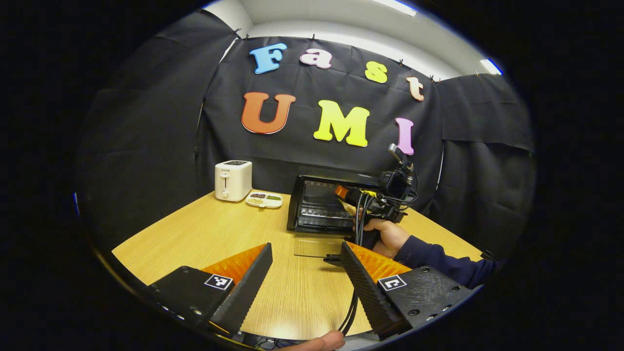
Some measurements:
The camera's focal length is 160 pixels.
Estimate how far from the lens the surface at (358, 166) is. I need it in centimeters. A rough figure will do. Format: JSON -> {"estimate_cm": 90}
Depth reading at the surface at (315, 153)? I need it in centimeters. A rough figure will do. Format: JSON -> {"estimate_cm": 86}
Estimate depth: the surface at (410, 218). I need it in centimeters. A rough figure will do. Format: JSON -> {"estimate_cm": 62}
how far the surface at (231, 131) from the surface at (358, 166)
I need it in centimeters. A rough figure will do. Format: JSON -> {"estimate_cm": 78}
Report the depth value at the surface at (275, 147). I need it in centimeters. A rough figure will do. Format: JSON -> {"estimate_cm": 83}
